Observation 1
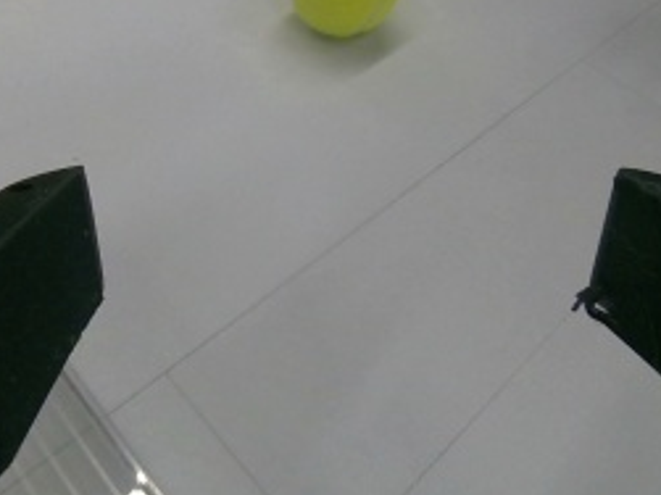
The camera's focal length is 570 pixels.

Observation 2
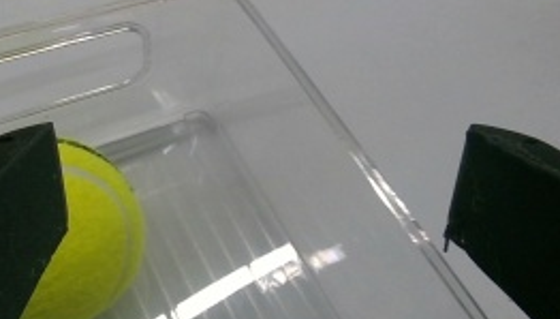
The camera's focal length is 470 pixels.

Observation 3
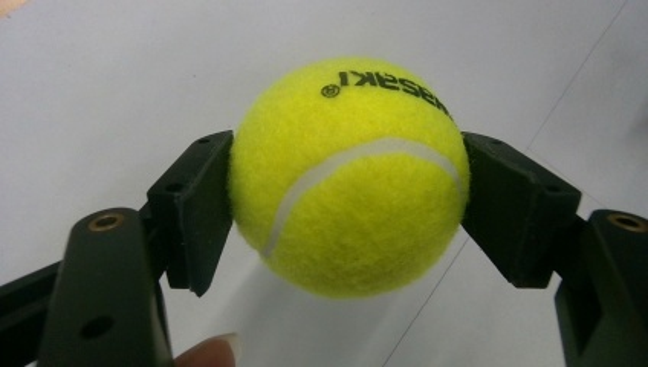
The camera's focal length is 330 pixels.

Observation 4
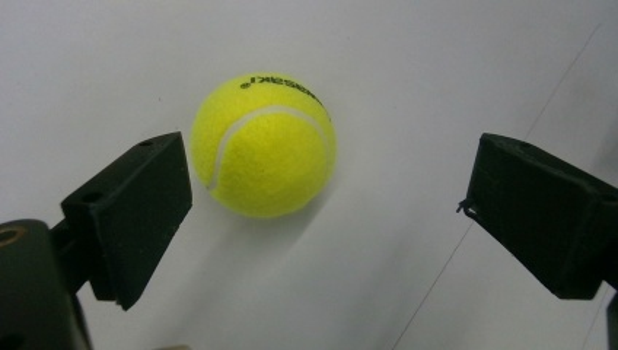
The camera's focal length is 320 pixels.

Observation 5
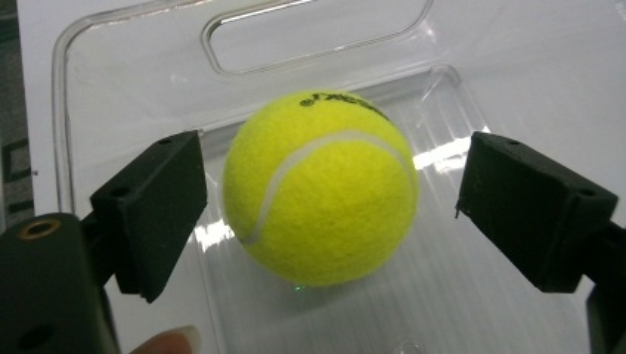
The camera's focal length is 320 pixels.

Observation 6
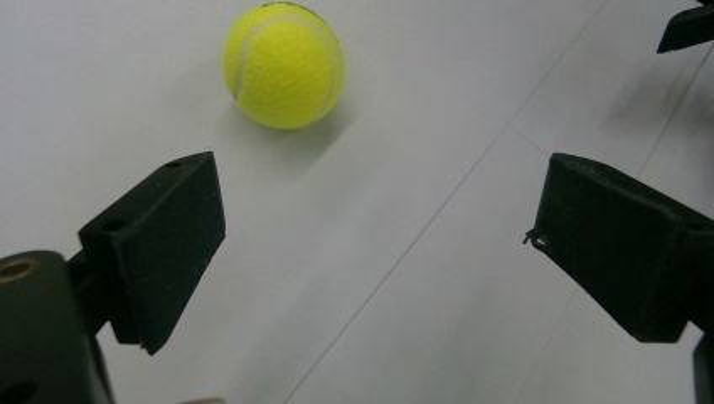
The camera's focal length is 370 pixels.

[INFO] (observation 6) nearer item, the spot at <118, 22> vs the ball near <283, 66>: ball near <283, 66>
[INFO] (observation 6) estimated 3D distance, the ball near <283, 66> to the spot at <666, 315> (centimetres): 17
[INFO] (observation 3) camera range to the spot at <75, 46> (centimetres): 20
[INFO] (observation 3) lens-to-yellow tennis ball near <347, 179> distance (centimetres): 6
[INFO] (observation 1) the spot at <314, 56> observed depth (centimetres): 33
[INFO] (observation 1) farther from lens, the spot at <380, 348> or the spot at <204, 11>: spot at <204, 11>
